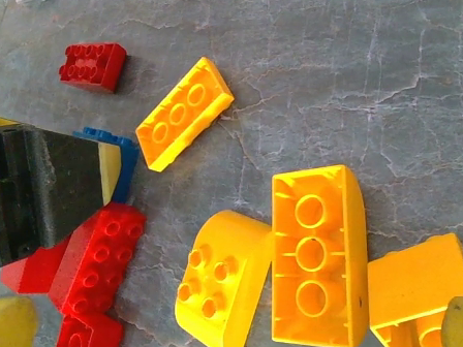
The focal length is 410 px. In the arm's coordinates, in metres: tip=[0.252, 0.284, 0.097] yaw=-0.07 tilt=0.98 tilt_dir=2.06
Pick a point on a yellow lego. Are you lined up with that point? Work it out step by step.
Yellow lego: pixel (201, 96)
Where the gripper would land, going straight down: (348, 312)
Error right in the picture ≈ -0.082 m
Error up in the picture ≈ 0.114 m
Picture right, in the arm's axes = (cos(yaw), sin(yaw)) = (cos(-0.07), sin(-0.07)) = (0.998, -0.070)
Picture up, in the arm's axes = (-sin(yaw), cos(yaw)) = (0.070, 0.998)
Move = error right × picture right + error up × picture up = -0.082 × (0.998, -0.070) + 0.114 × (0.070, 0.998) = (-0.074, 0.120) m
Goal = tip + move = (0.252, 0.284) + (-0.074, 0.120) = (0.178, 0.404) m
Distance to move = √((-0.074)² + 0.120²) = 0.141 m
Lined up (within 0.02 m)? 0.141 ≥ 0.02, so no
